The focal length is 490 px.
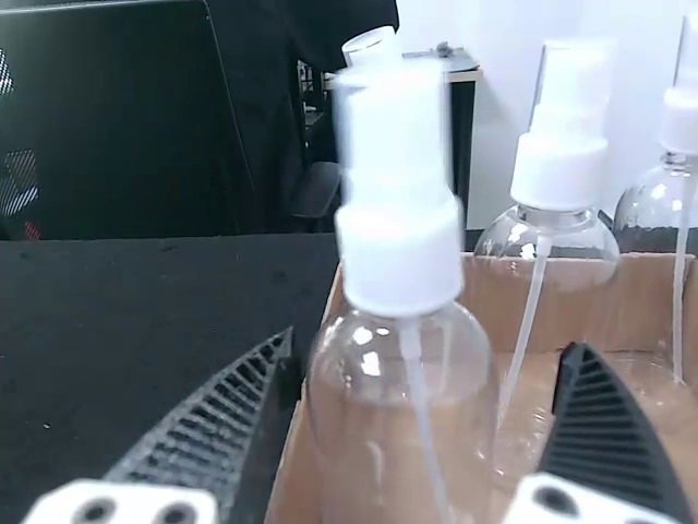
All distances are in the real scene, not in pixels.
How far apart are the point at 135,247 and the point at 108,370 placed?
0.125 meters

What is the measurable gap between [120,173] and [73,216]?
0.096 metres

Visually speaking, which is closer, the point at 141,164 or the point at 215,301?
the point at 215,301

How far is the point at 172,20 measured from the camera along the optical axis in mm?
482

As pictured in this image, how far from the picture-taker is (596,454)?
8.5cm

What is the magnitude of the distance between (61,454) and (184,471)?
146 millimetres

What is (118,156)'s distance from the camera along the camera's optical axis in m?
0.574

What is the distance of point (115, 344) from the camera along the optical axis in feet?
0.830

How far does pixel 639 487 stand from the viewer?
77mm

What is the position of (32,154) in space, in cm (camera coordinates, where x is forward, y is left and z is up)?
(57.4, 35.9, 12.0)

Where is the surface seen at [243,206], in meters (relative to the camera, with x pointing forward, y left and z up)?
(0.615, 0.122, 0.064)

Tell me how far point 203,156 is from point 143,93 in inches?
3.52

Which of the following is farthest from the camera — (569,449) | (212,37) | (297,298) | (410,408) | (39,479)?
(212,37)

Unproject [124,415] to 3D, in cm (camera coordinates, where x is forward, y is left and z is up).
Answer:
(21.1, 9.2, -6.7)

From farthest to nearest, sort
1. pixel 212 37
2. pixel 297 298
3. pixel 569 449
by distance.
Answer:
1. pixel 212 37
2. pixel 297 298
3. pixel 569 449

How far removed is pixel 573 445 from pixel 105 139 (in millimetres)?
588

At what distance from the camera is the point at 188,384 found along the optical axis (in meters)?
0.224

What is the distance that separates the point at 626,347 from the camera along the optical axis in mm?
232

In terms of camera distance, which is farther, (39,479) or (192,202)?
(192,202)

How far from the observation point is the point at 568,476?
3.18 inches

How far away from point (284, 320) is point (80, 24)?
409 millimetres

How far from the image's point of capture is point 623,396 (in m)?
0.097

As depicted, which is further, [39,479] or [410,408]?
[39,479]
